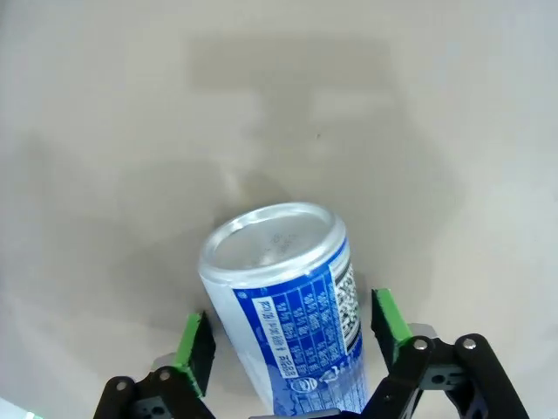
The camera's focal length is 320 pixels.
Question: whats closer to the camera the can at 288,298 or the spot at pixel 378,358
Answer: the can at 288,298

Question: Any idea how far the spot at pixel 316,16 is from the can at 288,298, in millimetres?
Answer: 102 millimeters

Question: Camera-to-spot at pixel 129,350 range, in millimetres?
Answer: 159 millimeters

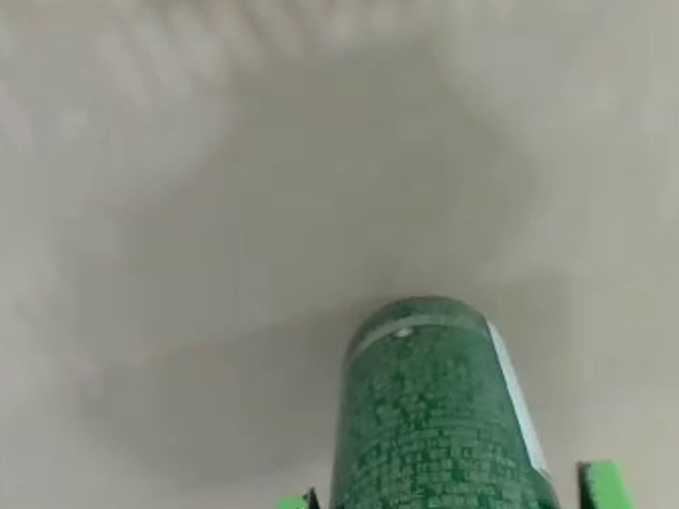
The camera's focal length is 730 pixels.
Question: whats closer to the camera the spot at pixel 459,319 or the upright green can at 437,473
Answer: the upright green can at 437,473

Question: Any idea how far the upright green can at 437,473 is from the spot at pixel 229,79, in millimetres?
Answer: 128 millimeters

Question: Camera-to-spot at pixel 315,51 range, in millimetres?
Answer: 205 millimeters

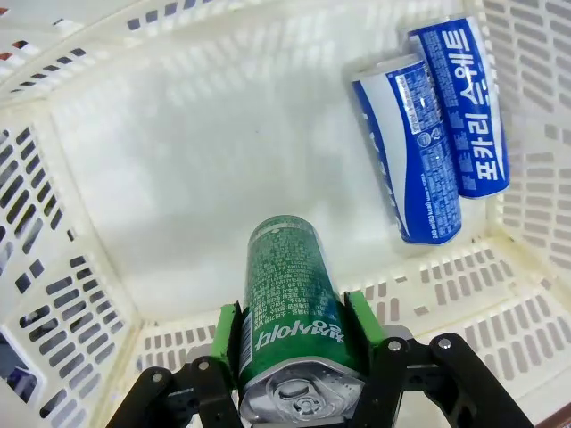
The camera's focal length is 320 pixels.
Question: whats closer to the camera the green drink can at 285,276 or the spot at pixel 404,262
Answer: the green drink can at 285,276

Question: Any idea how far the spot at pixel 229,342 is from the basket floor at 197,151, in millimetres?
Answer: 157 millimeters

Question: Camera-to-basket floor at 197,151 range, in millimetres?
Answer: 234 millimeters

